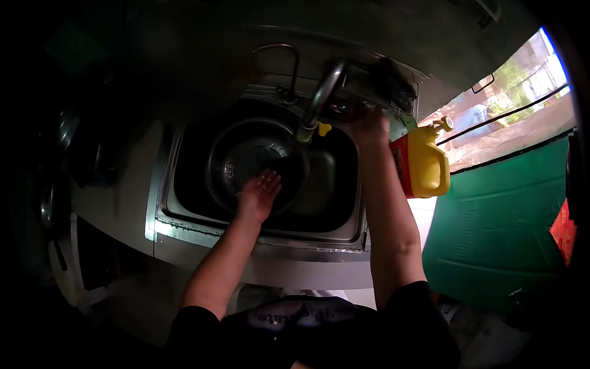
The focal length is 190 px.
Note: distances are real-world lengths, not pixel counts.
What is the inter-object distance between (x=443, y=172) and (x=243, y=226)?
393mm

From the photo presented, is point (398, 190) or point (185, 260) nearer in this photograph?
point (398, 190)

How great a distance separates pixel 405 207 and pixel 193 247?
48.3 centimetres

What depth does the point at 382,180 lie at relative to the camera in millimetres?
298

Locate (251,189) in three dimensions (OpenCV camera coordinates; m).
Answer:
(-0.091, 0.026, 0.401)

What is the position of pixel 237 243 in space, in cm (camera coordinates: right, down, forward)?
(-10.3, 12.3, 32.5)

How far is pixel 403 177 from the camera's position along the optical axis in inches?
13.79

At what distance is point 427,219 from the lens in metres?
1.230

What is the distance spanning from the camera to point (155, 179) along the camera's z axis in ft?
1.408

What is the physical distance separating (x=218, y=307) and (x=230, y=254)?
101mm

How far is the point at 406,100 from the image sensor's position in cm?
31.1

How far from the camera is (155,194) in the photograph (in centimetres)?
41.8

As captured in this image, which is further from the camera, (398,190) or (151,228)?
(151,228)

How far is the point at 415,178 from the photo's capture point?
31.4 cm

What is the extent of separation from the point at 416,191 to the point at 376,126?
0.150 metres

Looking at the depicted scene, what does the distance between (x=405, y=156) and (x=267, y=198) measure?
32.3cm

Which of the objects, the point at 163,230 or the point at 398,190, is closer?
the point at 398,190

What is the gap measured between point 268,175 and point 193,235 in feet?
0.821

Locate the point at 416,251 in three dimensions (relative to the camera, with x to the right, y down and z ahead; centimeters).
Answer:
(19.4, 11.8, 23.5)

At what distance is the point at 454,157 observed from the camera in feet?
3.788

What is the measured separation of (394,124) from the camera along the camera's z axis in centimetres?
50.7
